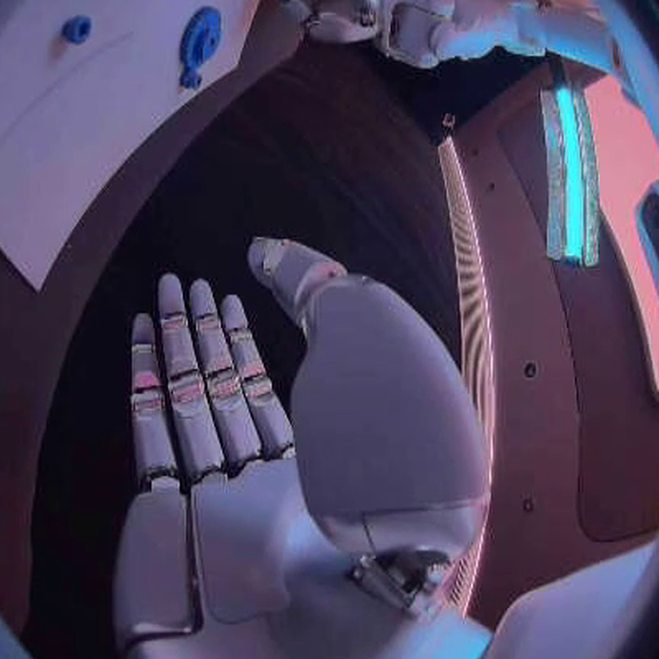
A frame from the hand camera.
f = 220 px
camera to the spot at [157, 188] longer than camera to the spot at [163, 119]?
Answer:
yes
camera to the spot at [117, 259] longer than camera to the spot at [140, 145]?
Answer:
yes
Judging from the image, how far is the spot at [163, 119] from the spot at [140, 145] (cm)? Digits only.
Answer:
4.3
